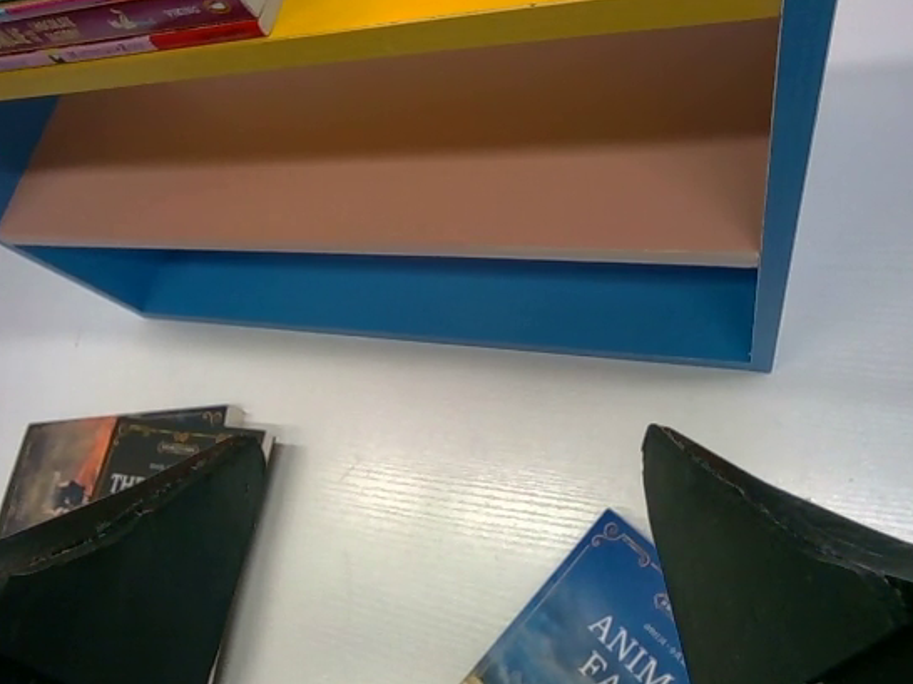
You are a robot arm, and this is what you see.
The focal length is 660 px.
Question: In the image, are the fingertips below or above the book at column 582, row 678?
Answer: Above

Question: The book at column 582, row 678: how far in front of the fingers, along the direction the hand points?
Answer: About 12 millimeters

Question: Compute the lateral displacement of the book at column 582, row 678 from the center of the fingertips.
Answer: Right 63 millimeters

